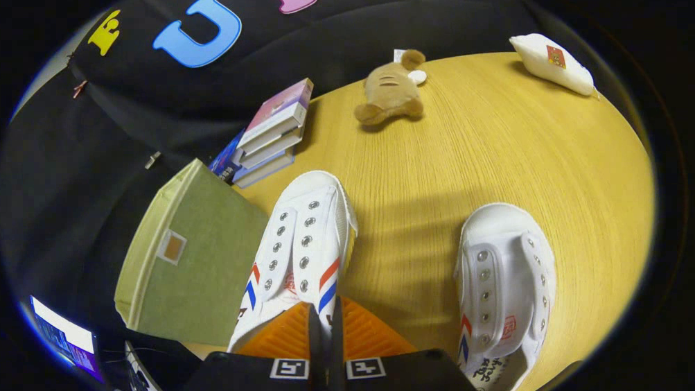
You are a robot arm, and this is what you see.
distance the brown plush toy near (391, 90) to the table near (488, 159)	0.21 meters
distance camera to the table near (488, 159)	0.25 meters
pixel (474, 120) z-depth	0.30 meters
